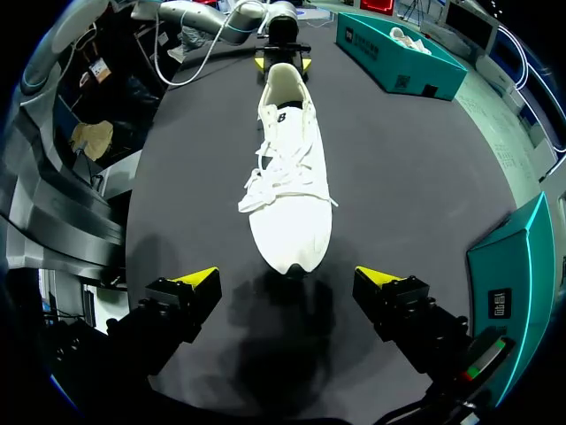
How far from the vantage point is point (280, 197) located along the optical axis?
206 mm

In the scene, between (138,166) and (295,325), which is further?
(138,166)

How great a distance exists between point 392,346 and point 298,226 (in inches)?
8.85

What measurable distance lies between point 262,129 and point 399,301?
1.093ft

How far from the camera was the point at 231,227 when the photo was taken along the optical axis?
26.0 centimetres

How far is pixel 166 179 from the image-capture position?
303 mm

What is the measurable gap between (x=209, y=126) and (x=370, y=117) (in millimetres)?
333

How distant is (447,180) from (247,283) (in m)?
0.39

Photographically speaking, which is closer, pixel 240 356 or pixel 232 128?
pixel 240 356

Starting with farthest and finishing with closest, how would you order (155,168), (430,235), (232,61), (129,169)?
(129,169) > (232,61) > (155,168) > (430,235)

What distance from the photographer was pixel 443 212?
24.1cm

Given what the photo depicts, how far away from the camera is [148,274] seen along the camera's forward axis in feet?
0.77

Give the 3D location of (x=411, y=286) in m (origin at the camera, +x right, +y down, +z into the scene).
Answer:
(0.060, 0.040, 0.069)

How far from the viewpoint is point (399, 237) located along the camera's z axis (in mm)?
235

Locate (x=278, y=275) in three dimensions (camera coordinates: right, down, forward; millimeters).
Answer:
(-12, 94, 231)

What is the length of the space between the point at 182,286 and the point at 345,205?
233 mm

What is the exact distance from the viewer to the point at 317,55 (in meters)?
0.45

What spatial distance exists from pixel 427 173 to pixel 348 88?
26.5 centimetres

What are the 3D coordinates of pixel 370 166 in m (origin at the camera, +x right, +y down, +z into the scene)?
(0.136, -0.060, 0.282)

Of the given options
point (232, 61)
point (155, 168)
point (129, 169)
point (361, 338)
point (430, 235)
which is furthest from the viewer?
point (129, 169)

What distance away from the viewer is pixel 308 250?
7.56 inches

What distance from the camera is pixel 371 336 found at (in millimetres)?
186

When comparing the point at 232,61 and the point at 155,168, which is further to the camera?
the point at 232,61
